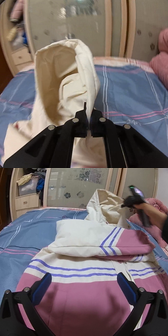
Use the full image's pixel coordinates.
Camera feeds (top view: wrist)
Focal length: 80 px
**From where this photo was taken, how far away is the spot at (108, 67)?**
Around 517 millimeters

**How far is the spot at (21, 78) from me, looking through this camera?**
Around 515 millimeters

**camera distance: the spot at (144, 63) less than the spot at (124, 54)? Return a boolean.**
True

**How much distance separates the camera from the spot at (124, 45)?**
Around 629 millimeters

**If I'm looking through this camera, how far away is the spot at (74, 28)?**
Around 556 millimeters

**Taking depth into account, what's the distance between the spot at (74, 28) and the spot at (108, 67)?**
Around 449 millimeters

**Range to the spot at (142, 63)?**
Around 550 millimeters

